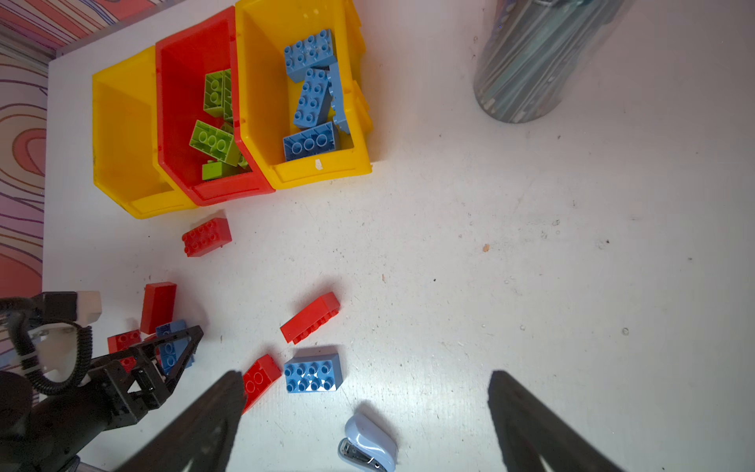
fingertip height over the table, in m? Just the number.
0.199
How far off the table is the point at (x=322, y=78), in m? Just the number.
0.029
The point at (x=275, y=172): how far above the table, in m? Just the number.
0.048
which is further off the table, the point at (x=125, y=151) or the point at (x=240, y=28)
point at (x=240, y=28)
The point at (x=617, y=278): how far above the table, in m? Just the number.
0.000
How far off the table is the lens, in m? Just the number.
0.290
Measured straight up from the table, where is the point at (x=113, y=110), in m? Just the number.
0.057
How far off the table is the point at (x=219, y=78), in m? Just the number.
0.021
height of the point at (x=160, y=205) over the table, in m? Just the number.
0.036
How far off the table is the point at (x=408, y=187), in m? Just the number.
0.000
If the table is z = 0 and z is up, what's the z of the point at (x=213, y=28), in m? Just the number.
0.075
